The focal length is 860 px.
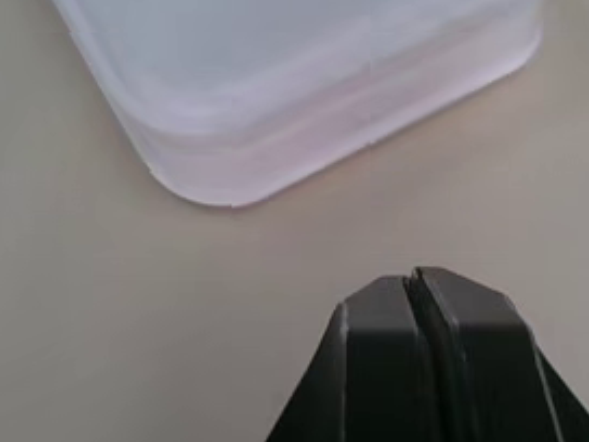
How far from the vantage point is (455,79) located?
0.487 feet

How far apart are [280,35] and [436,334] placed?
72mm

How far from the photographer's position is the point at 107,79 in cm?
13.4

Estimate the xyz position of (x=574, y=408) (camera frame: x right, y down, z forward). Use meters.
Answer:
(0.022, 0.015, 0.065)

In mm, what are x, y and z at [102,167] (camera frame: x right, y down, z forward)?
(-34, -9, 157)

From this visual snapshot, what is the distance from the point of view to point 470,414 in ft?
0.206

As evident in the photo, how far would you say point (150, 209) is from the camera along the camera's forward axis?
0.152m

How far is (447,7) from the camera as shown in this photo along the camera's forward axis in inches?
5.31

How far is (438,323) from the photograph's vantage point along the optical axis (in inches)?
2.87

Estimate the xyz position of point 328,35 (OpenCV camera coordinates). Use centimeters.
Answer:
(0.5, -2.8, 13.1)

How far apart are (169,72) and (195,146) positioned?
11 mm

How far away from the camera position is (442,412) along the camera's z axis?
0.065 metres

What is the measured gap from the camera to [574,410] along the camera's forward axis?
0.065 metres

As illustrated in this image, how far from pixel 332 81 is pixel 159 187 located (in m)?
0.040

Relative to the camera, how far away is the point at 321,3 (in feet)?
0.440
